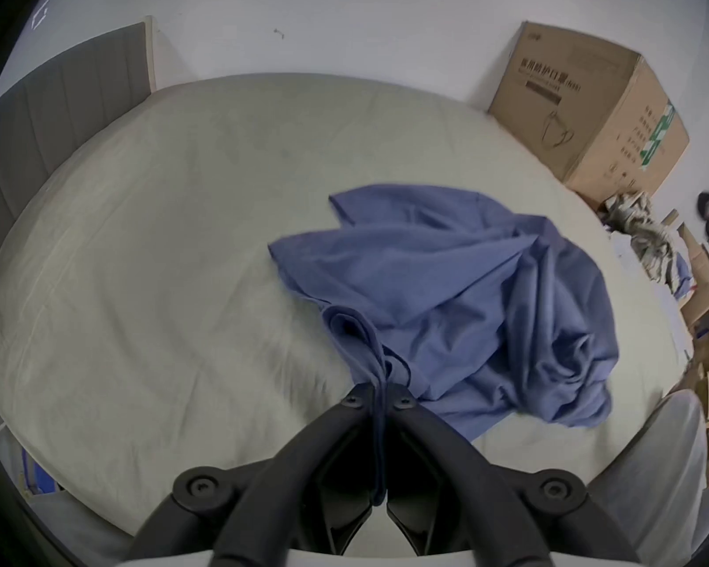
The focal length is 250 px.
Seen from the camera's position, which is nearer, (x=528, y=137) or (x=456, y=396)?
(x=456, y=396)

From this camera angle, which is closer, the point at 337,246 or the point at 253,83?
the point at 337,246

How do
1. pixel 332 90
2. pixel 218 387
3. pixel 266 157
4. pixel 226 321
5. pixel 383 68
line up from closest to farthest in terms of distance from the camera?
pixel 218 387 → pixel 226 321 → pixel 266 157 → pixel 332 90 → pixel 383 68

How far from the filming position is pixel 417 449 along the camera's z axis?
2.51 inches

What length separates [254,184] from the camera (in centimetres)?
27.9

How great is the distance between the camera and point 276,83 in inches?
23.35

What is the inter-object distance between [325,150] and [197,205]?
0.20 m

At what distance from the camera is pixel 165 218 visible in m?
0.23

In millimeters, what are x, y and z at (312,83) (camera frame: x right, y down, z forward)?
(-151, -620, 613)

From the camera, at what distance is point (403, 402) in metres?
0.09

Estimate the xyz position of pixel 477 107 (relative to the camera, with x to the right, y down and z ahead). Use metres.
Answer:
(0.530, -0.791, 0.836)

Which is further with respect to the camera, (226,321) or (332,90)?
(332,90)

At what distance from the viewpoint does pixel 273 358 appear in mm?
172

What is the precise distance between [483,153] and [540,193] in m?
0.15

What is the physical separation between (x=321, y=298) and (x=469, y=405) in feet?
0.45

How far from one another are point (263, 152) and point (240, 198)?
11.1 centimetres

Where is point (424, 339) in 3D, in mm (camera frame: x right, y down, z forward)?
(50, 41, 173)

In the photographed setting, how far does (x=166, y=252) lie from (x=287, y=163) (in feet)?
0.64

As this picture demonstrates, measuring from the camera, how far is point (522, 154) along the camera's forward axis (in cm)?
54.8

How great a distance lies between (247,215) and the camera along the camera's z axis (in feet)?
0.82

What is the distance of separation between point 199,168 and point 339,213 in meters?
0.23

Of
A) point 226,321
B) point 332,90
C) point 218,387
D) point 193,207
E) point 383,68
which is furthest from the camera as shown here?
point 383,68

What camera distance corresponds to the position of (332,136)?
377 mm
